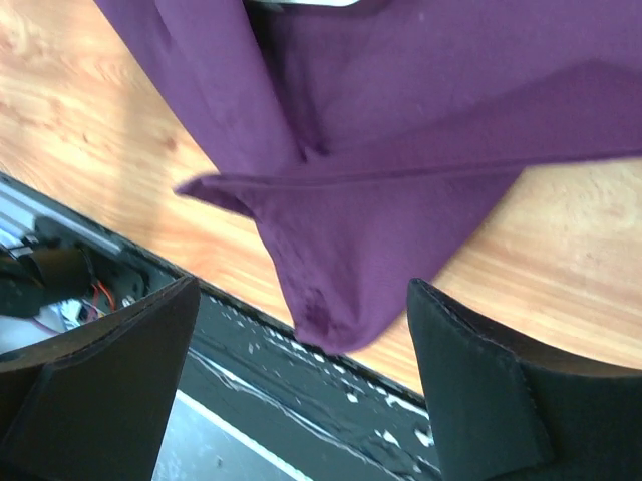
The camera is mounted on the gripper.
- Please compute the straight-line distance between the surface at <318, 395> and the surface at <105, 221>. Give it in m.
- around 0.300 metres
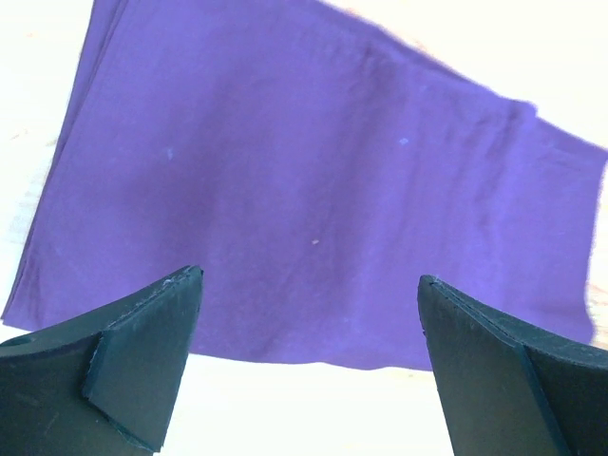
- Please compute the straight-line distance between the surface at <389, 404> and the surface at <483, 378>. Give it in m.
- around 0.304 metres
